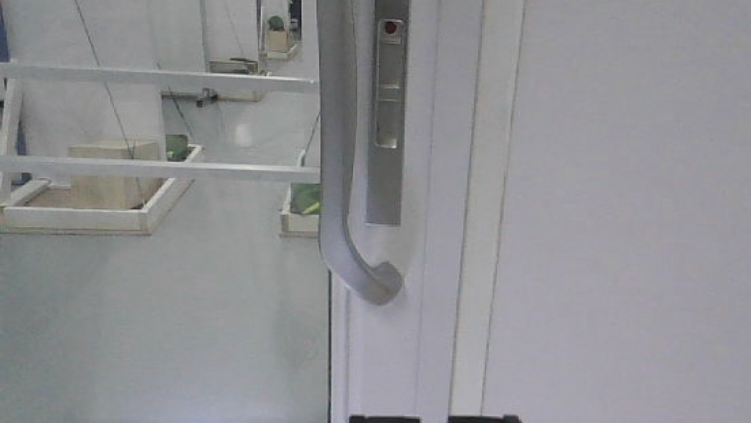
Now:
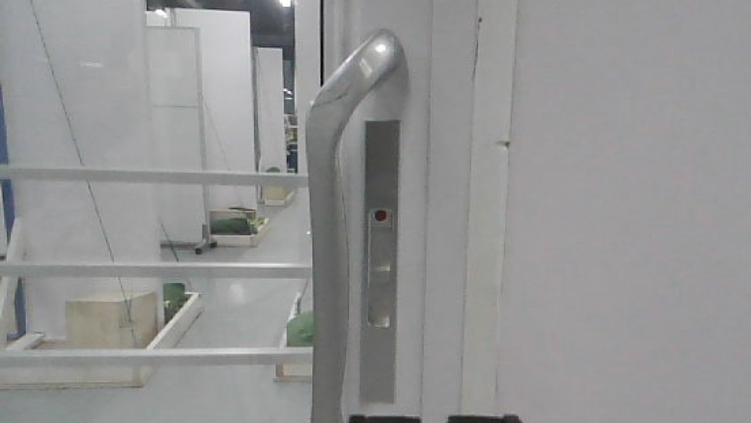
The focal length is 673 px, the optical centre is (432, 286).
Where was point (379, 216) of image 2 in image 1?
[388, 28]
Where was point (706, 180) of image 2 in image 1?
[735, 1]
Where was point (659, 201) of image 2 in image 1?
[683, 23]
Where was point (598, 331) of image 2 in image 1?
[607, 161]
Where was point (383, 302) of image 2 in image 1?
[391, 123]
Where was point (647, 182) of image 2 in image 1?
[672, 1]
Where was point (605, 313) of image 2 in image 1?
[615, 143]
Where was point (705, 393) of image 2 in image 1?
[707, 229]
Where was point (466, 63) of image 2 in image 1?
out of view
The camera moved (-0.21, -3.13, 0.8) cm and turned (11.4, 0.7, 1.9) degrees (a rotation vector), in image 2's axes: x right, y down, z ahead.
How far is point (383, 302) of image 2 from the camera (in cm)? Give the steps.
Match in image 1: (391, 123)
Lens distortion: small
Corrected for the turn = (391, 123) rotated by (-11.4, -0.7, -1.9) degrees = (381, 261)
Disparity in y = 261 - 302 = -41 px
Pixels from centre = 261 - 286 = -25 px
Depth = (focal length * move down - pixels from centre * move ahead) / disparity = (673 * (-3.13) - (-25) * 0.8) / (-41) = (-2106.49 - (-20)) / (-41) = -2086.49 / (-41) = 50.9 cm
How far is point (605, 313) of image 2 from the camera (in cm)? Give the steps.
Match in image 1: (615, 143)
Lens distortion: small
Corrected for the turn = (615, 143) rotated by (-11.4, -0.7, -1.9) degrees = (600, 274)
Disparity in y = 274 - 313 = -39 px
Pixels from centre = 274 - 286 = -12 px
Depth = (focal length * move down - pixels from centre * move ahead) / disparity = (673 * (-3.13) - (-12) * 0.8) / (-39) = (-2106.49 - (-9.6)) / (-39) = -2096.89 / (-39) = 53.8 cm
